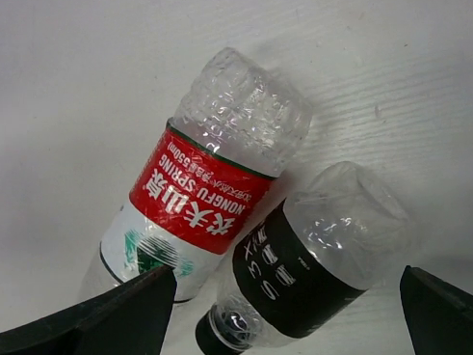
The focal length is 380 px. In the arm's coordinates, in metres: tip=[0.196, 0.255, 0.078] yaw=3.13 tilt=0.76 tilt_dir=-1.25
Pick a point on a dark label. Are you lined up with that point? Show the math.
Dark label: at (283, 282)
Going straight down, the gripper lands at: (300, 263)
Error right in the picture: about -0.008 m
Error up in the picture: about -0.009 m
Picture right, in the arm's axes = (cos(yaw), sin(yaw)) = (cos(3.13), sin(3.13)) = (-1.000, 0.012)
Picture up, in the arm's axes = (-sin(yaw), cos(yaw)) = (-0.012, -1.000)
Move = error right * picture right + error up * picture up = -0.008 * (-1.000, 0.012) + (-0.009) * (-0.012, -1.000) = (0.008, 0.009) m
Target = tip + move = (0.196, 0.255) + (0.008, 0.009) = (0.204, 0.264) m
Length of the move = sqrt(0.008^2 + 0.009^2) = 0.012 m
Lined up (within 0.02 m)? 0.012 < 0.02, so yes
